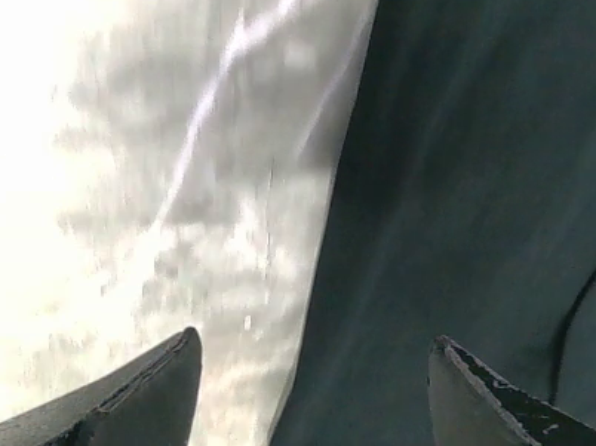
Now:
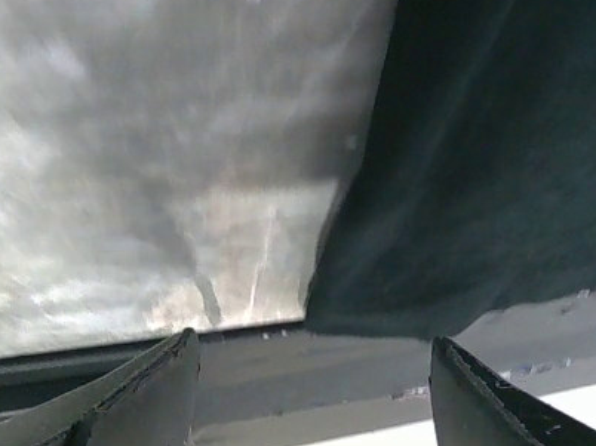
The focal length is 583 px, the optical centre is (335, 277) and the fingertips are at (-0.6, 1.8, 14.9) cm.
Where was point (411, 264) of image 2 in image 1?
[337, 434]
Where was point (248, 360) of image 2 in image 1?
out of view
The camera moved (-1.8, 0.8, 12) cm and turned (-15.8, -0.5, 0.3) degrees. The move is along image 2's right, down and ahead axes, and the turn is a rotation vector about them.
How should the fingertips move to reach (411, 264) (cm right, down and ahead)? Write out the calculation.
Match in image 1: (337, 434)
Lens distortion: small
With the camera's turn undone = (337, 434) rotated by (15.8, 0.5, -0.3) degrees = (342, 270)
Parallax in x = 342 - 411 = -69 px
Pixels from centre = 342 - 335 = 7 px
Depth = (focal length * move right - pixels from centre * move ahead) / parallax = (583 * (-1.8) - 7 * 12) / (-69) = (-1049.4 - 84) / (-69) = -1133.4 / (-69) = 16.4 cm
Right of the camera = (x - centre x) * depth / focal length = (411 - 335) * 16.4 / 583 = 2.1 cm
Down from the camera = (y - centre y) * depth / focal length = (264 - 277) * 16.4 / 583 = -0.4 cm
Offset = (right, down, depth) - fingertips = (2.1, -0.4, 16.4) - (-0.6, 1.8, 14.9) = (2.7, -2.2, 1.5) cm
Would the fingertips close on that exact spot? no
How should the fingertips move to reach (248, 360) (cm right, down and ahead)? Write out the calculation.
Match in image 1: out of view, so can't triangulate
Depth ≈ 21.0 cm
Right of the camera = (x - centre x) * depth / focal length = (248 - 335) * 21.0 / 583 = -3.1 cm
Down from the camera = (y - centre y) * depth / focal length = (360 - 277) * 21.0 / 583 = 3.0 cm
Offset = (right, down, depth) - fingertips = (-3.1, 3.0, 21.0) - (-0.6, 1.8, 14.9) = (-2.5, 1.2, 6.1) cm
Would the fingertips close on that exact spot? no
